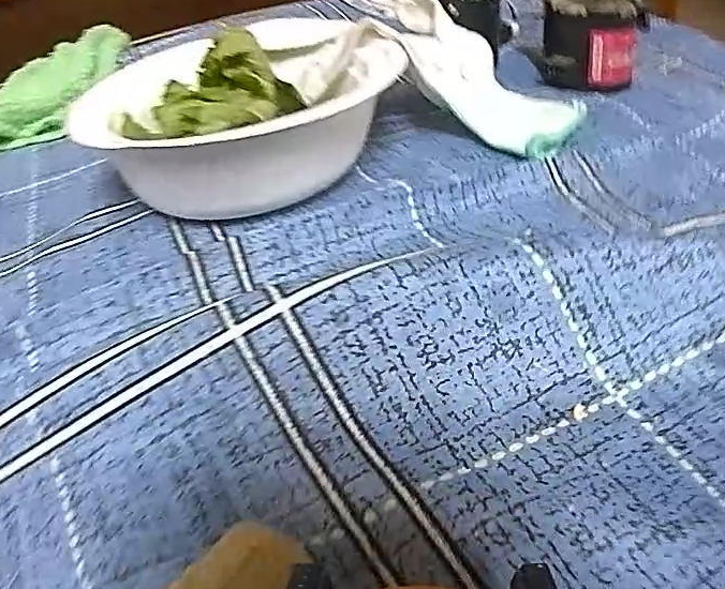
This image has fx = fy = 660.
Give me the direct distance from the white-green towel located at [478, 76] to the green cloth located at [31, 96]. 11.7 inches.
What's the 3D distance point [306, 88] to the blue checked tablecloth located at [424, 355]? 6.6 inches.
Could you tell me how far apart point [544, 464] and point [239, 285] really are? 4.6 inches.
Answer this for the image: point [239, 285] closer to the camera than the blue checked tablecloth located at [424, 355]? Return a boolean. False
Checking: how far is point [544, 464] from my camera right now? 6.6 inches.
